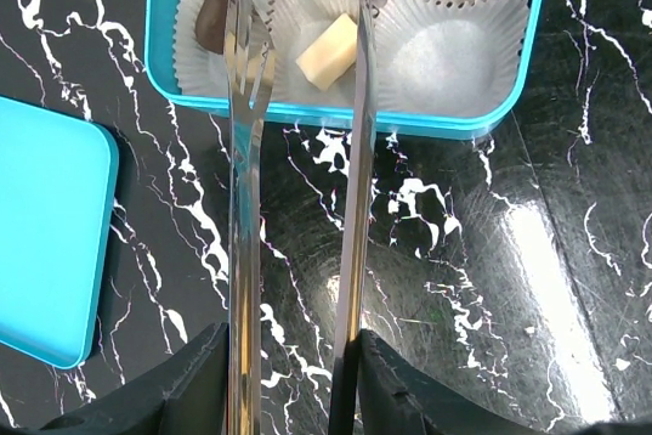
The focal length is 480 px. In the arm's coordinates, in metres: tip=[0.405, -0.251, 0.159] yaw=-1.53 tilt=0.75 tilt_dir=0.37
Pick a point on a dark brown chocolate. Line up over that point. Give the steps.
Dark brown chocolate: at (211, 15)
Spot straight below the gripper: (366, 270)
Error right in the picture: about -0.088 m
Error up in the picture: about 0.144 m
Picture right, in the arm's axes = (cos(yaw), sin(yaw)) = (cos(-1.53), sin(-1.53)) = (0.041, -0.999)
Picture up, in the arm's axes = (-sin(yaw), cos(yaw)) = (0.999, 0.041)
Move = error right * picture right + error up * picture up = -0.088 * (0.041, -0.999) + 0.144 * (0.999, 0.041) = (0.140, 0.094) m
New position = tip + move = (0.405, -0.251) + (0.140, 0.094) = (0.545, -0.157) m
Distance to move = sqrt(0.140^2 + 0.094^2) = 0.169 m
Lined up before the move (within 0.02 m)? 0.169 >= 0.02, so no
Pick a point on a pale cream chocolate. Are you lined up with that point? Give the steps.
Pale cream chocolate: at (326, 52)
Spot straight below the gripper: (366, 270)
Error right in the picture: about -0.020 m
Error up in the picture: about 0.119 m
Picture right, in the arm's axes = (cos(yaw), sin(yaw)) = (cos(-1.53), sin(-1.53)) = (0.041, -0.999)
Picture up, in the arm's axes = (-sin(yaw), cos(yaw)) = (0.999, 0.041)
Move = error right * picture right + error up * picture up = -0.020 * (0.041, -0.999) + 0.119 * (0.999, 0.041) = (0.118, 0.025) m
New position = tip + move = (0.405, -0.251) + (0.118, 0.025) = (0.523, -0.226) m
Distance to move = sqrt(0.118^2 + 0.025^2) = 0.121 m
Lined up (within 0.02 m)? 0.121 >= 0.02, so no
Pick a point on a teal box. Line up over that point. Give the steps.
Teal box: at (335, 113)
Spot straight below the gripper: (366, 270)
Error right in the picture: about -0.009 m
Error up in the picture: about 0.083 m
Picture right, in the arm's axes = (cos(yaw), sin(yaw)) = (cos(-1.53), sin(-1.53)) = (0.041, -0.999)
Picture up, in the arm's axes = (-sin(yaw), cos(yaw)) = (0.999, 0.041)
Move = error right * picture right + error up * picture up = -0.009 * (0.041, -0.999) + 0.083 * (0.999, 0.041) = (0.083, 0.012) m
New position = tip + move = (0.405, -0.251) + (0.083, 0.012) = (0.488, -0.239) m
Distance to move = sqrt(0.083^2 + 0.012^2) = 0.084 m
Lined up before the move (within 0.02 m)? 0.084 >= 0.02, so no
